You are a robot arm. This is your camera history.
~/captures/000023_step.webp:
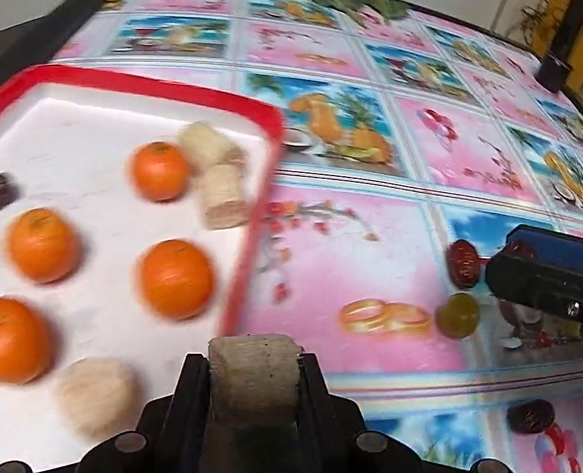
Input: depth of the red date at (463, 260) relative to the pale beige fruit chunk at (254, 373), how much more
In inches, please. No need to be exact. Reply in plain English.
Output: Estimated 5 inches.
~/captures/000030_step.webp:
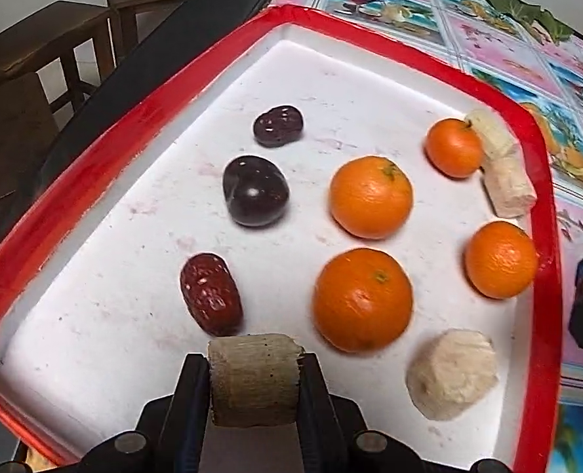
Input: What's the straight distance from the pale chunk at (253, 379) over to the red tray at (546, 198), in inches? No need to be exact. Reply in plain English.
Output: They're about 8 inches apart.
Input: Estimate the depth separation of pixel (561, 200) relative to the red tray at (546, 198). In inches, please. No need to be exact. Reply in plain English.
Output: Pixel (561, 200) sits 2 inches further back.
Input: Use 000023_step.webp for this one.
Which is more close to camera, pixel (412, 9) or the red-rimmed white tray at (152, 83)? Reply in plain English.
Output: It's the red-rimmed white tray at (152, 83).
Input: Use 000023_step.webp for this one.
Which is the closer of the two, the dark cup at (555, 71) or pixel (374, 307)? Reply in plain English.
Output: That's pixel (374, 307).
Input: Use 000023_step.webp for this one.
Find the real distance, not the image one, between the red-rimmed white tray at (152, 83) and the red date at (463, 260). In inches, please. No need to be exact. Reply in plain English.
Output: My estimate is 9 inches.
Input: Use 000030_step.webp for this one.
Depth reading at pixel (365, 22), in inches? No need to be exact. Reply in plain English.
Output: Around 14 inches.
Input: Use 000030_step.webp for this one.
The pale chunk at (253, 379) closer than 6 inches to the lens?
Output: yes
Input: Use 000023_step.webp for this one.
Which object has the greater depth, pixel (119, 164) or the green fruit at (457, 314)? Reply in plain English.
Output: Pixel (119, 164) lies farther out.
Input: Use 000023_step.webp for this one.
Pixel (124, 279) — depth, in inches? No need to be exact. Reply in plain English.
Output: Estimated at 7 inches.
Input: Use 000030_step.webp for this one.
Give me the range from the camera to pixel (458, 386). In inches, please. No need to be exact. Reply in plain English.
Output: Maybe 5 inches.
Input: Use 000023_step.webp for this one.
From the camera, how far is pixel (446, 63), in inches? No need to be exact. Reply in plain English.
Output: 20 inches or so.
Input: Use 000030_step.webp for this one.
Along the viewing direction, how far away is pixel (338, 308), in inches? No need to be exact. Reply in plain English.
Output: 5 inches, roughly.
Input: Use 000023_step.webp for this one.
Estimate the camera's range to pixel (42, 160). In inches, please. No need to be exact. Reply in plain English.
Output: 9 inches from the camera.
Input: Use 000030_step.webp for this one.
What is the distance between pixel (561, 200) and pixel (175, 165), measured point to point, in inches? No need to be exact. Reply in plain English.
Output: Roughly 10 inches in a straight line.
